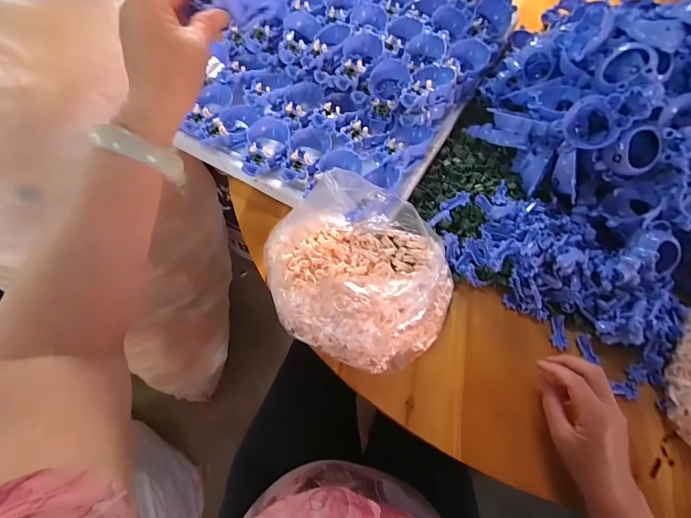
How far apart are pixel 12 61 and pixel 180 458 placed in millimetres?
1034

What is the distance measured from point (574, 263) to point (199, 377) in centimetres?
105.0

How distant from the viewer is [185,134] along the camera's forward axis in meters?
0.519

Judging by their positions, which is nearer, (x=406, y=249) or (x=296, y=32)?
(x=406, y=249)

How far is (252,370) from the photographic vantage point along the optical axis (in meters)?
1.141

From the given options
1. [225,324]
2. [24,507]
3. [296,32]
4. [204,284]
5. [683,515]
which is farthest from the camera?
[225,324]

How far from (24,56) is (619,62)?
72.1 cm

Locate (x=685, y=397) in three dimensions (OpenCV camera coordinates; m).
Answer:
(0.357, 0.146, 0.361)

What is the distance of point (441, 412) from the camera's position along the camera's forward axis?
394 millimetres

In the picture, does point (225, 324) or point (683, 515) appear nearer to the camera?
point (683, 515)

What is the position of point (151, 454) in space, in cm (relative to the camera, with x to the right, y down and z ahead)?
(-51.2, 51.4, 90.3)

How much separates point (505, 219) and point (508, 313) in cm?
12.1

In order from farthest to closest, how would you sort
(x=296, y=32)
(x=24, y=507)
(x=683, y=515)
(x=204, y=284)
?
(x=204, y=284) → (x=296, y=32) → (x=683, y=515) → (x=24, y=507)

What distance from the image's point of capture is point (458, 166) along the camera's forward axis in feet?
1.657

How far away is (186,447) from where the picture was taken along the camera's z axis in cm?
108.3

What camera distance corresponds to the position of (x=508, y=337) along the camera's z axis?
421 mm

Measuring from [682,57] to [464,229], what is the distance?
1.058 ft

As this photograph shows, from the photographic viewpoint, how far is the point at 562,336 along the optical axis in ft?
1.377

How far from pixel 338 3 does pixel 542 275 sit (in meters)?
0.546

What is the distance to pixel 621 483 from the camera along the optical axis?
31.7cm

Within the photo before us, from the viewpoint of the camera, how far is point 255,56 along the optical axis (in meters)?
0.562

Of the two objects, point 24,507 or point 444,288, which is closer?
point 24,507

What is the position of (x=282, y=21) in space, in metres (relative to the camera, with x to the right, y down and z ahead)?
(-0.103, -0.388, 0.559)
